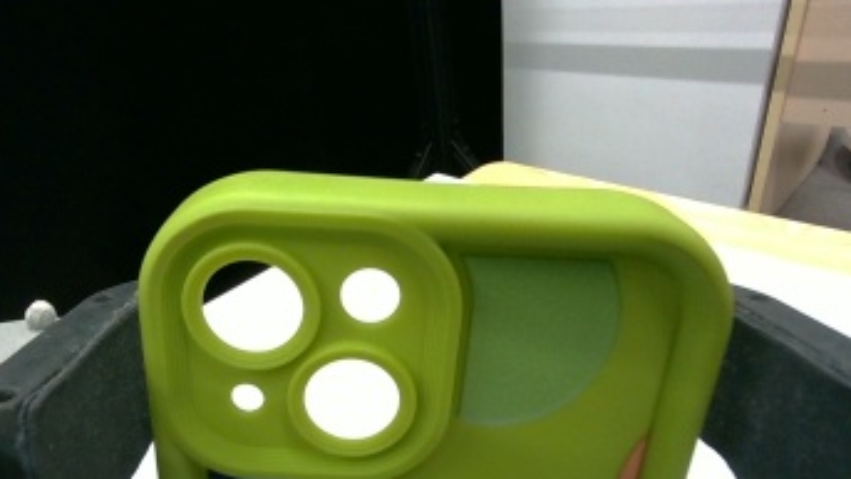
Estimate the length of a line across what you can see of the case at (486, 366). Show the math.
Physical span ≈ 7.8 cm
Edges: (145, 366), (720, 366)
Span in the image = 720 - 145 = 575 px
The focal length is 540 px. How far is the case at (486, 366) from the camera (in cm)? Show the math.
Distance from the camera = focal length × physical span / span in the image = 540 × 7.8 / 575 = 7.3 cm
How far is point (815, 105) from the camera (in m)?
1.164
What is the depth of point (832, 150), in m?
1.638
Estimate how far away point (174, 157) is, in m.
1.084
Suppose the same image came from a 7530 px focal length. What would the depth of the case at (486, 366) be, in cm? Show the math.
Distance from the camera = focal length × physical span / span in the image = 7530 × 7.8 / 575 = 102.1 cm
